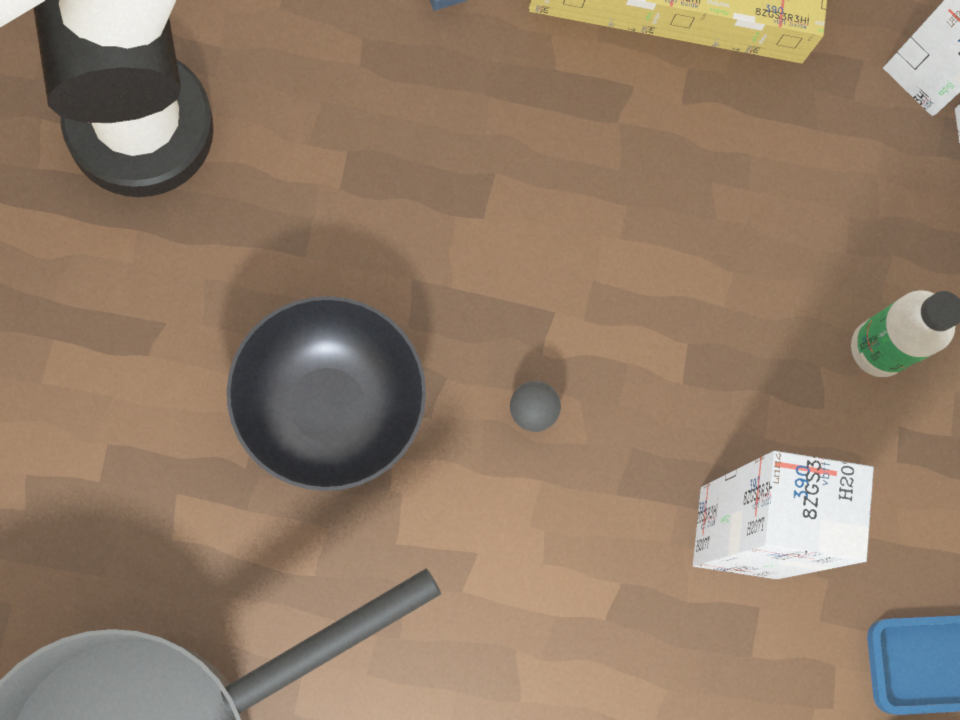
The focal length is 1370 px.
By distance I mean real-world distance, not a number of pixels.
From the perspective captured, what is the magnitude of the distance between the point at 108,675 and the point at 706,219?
63.6 centimetres

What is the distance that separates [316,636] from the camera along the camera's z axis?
0.984 meters

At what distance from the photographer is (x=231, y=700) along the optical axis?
0.978m

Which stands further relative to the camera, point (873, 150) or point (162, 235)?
point (873, 150)

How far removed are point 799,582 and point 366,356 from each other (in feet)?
1.353

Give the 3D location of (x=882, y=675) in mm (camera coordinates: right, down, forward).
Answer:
(333, 261, 1132)

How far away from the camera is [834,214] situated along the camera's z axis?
1.232 metres

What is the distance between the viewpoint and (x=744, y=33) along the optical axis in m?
1.223

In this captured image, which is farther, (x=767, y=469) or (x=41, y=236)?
(x=41, y=236)

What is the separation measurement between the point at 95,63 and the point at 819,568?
2.112 ft

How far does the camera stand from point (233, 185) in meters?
1.181

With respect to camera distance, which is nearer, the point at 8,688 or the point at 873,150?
the point at 8,688

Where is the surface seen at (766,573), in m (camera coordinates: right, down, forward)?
(0.235, 0.175, 1.121)

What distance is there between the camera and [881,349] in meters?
1.149

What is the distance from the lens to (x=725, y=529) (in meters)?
1.063

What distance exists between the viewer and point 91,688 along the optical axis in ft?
3.529

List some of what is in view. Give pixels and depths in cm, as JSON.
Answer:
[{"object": "bowl", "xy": [326, 393], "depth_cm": 114.6}, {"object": "box", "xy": [785, 517], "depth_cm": 95.7}]

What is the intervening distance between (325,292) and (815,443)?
44.2 centimetres
